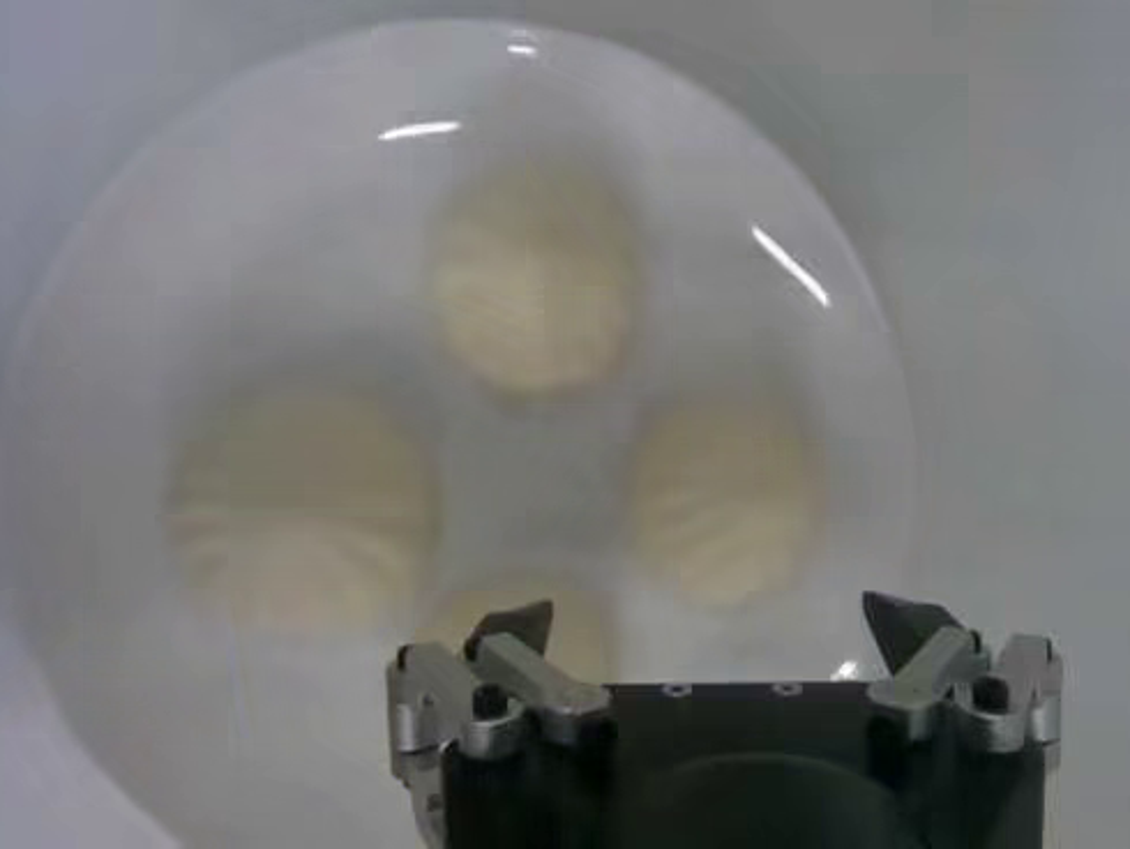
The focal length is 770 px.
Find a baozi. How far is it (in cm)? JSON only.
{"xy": [536, 278], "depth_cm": 29.9}
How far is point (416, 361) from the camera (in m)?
0.28
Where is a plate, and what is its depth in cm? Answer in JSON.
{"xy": [190, 278], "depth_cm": 25.2}
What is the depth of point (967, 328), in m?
0.38
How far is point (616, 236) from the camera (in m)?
0.31
